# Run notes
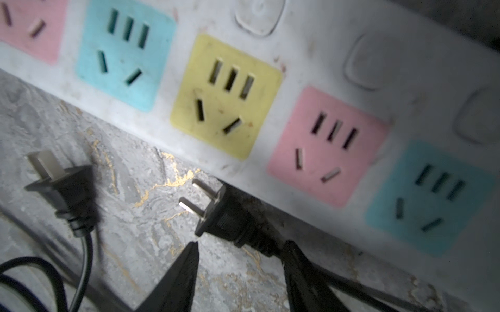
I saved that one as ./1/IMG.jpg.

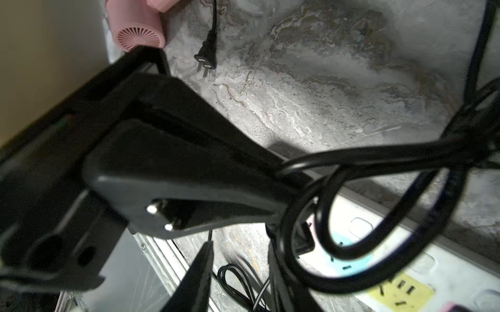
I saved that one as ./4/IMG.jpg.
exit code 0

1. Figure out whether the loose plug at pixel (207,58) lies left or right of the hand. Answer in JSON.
{"result": "left"}
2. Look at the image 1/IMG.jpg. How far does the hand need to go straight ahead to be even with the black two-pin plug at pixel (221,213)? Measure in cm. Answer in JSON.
{"result_cm": 0.6}
